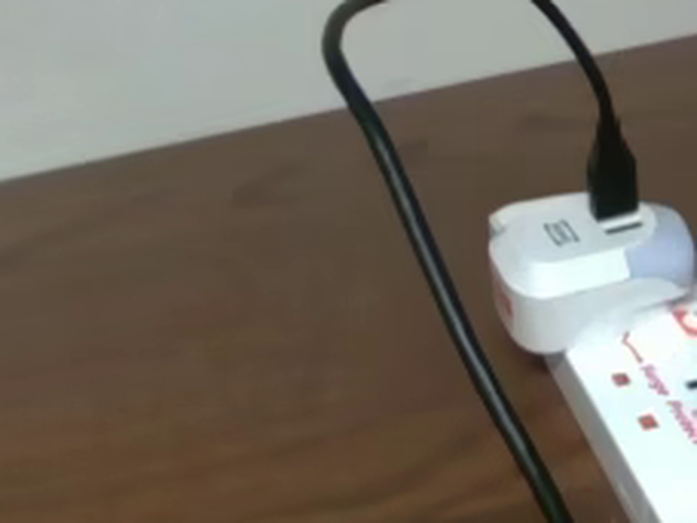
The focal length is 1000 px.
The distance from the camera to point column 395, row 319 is forty-two centimetres.
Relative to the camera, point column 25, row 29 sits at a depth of fifty-eight centimetres.
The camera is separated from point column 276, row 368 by forty centimetres.
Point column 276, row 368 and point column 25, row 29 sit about twenty-nine centimetres from each other.
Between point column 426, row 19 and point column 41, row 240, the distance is twenty-six centimetres.
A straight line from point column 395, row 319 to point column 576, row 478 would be twelve centimetres long.
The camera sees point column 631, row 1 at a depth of sixty-two centimetres.
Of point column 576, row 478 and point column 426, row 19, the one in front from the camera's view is point column 576, row 478.
